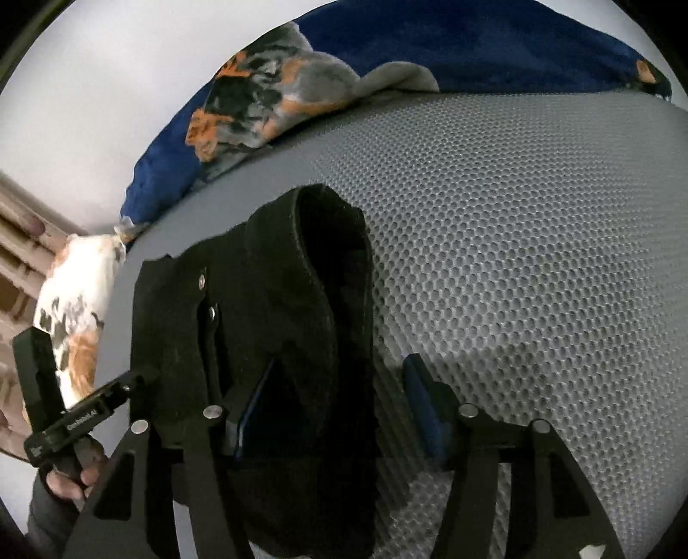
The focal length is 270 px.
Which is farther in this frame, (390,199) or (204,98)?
(204,98)

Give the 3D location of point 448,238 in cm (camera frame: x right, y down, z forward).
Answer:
(5.9, -2.9, 13.7)

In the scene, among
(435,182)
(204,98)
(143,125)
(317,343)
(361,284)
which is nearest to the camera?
(317,343)

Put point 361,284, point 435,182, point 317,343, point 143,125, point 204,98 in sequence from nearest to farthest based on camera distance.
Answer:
point 317,343 → point 361,284 → point 435,182 → point 204,98 → point 143,125

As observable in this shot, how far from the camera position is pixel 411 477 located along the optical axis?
0.097 meters

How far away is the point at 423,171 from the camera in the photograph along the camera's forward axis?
161 mm

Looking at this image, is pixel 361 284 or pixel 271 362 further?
pixel 361 284

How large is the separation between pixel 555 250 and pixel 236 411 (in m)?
0.160

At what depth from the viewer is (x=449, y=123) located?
16.7 cm

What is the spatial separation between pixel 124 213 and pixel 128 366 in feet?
1.050

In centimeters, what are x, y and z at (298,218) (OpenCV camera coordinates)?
(-1.6, -2.7, 9.5)

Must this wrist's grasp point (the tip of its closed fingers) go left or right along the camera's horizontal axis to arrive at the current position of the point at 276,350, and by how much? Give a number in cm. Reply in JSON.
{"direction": "left", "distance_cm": 3.0}

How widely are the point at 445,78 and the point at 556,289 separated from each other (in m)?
0.193

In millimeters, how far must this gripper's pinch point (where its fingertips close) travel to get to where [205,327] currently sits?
86

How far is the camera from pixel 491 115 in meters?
0.151

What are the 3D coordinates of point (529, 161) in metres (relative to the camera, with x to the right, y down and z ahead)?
(0.121, -0.085, 0.125)

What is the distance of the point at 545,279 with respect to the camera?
0.103 metres

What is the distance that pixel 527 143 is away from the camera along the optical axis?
13.0 centimetres

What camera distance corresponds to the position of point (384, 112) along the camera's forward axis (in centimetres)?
20.7

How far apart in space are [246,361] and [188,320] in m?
0.062

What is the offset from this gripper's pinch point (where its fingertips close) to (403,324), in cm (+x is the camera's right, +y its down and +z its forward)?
(3.0, -2.0, 0.1)

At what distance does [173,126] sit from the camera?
0.804ft

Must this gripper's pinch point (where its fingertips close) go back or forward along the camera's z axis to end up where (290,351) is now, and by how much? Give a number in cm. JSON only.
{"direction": "back", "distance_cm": 2.3}

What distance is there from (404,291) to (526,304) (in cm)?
6.4

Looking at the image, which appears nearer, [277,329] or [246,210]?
[277,329]

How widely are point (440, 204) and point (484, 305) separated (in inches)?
2.67

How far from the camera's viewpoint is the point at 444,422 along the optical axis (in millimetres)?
70
